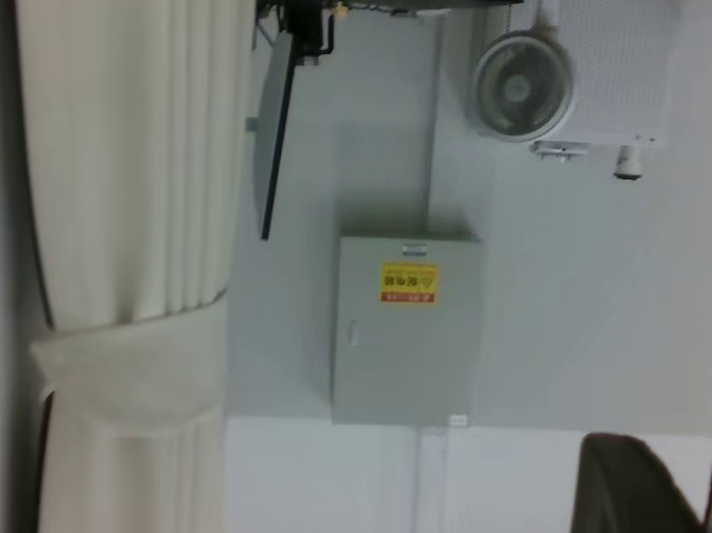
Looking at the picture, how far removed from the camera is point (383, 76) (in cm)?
296.4

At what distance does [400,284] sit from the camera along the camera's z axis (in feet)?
10.113

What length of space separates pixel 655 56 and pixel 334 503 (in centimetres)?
194.8

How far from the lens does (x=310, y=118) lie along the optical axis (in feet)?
9.800

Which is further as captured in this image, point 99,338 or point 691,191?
point 691,191

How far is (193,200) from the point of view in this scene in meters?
0.699

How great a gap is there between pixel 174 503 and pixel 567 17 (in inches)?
93.58

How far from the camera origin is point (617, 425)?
328.2 centimetres

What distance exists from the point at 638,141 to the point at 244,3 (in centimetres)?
237.9

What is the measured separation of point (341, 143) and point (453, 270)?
1.956ft

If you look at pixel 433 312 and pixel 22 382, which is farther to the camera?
pixel 433 312

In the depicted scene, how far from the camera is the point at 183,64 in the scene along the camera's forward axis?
0.662 meters

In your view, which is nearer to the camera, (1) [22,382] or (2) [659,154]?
(1) [22,382]

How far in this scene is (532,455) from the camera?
329.5cm

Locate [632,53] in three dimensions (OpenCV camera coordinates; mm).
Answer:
(875, -677, 2790)

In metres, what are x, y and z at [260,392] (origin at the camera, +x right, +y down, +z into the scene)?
(-0.353, 0.468, 3.202)

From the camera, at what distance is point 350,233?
3.078 metres

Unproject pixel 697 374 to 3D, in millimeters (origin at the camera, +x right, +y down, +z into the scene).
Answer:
(1248, 395, 3246)

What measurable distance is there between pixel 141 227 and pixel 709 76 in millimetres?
2748

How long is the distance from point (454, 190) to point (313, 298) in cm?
63.5

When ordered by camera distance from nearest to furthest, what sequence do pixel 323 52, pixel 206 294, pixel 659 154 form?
pixel 206 294
pixel 323 52
pixel 659 154

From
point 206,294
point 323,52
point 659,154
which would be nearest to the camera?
point 206,294

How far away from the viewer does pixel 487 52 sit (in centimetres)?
255.8
